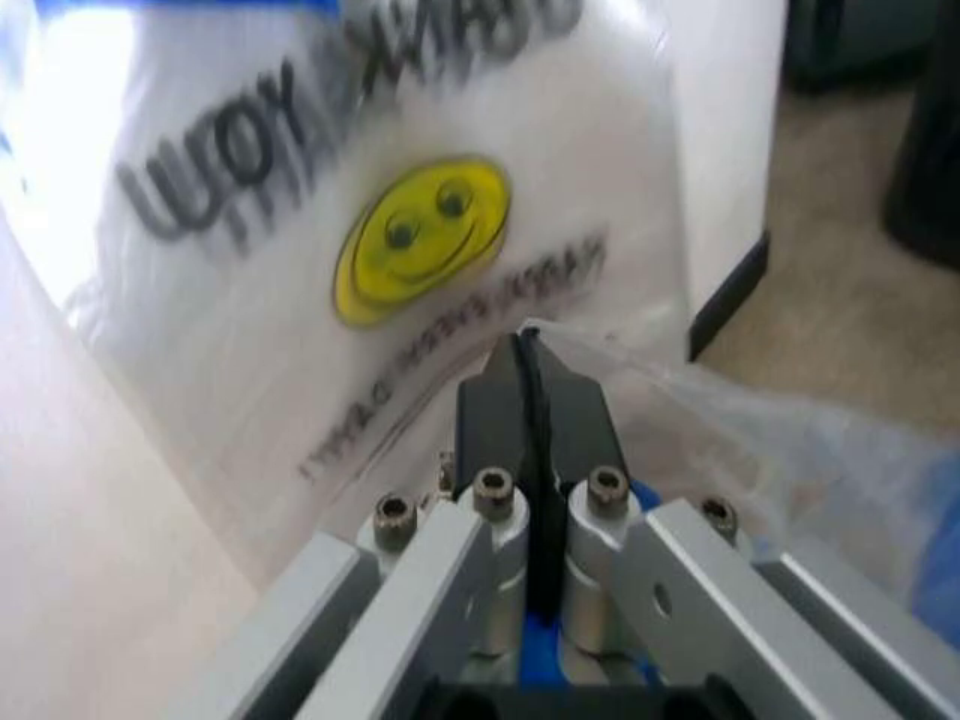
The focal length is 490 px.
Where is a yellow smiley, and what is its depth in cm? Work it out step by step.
Position in the image: (438, 221)
Edges: (335, 277), (507, 187)
Apparent size = sqrt((507 - 335)**2 + (277 - 187)**2) = 194 px
Physical size ~ 11.4 cm
Depth = focal length * physical size / apparent size = 490 * 11.4 / 194 = 28.8 cm
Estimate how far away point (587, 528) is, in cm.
8.7
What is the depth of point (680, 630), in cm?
7.2
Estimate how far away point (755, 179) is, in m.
0.630
